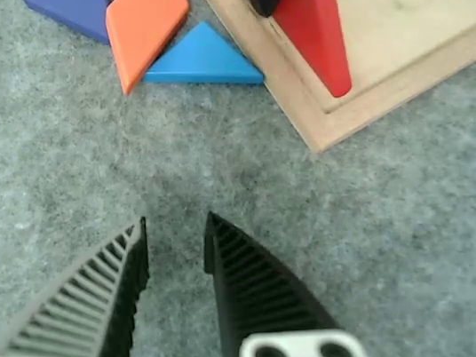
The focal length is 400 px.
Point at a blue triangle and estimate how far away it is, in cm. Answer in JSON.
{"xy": [201, 59], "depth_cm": 15.5}
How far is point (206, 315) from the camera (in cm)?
14.2
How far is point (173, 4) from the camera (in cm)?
15.9
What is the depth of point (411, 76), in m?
0.15
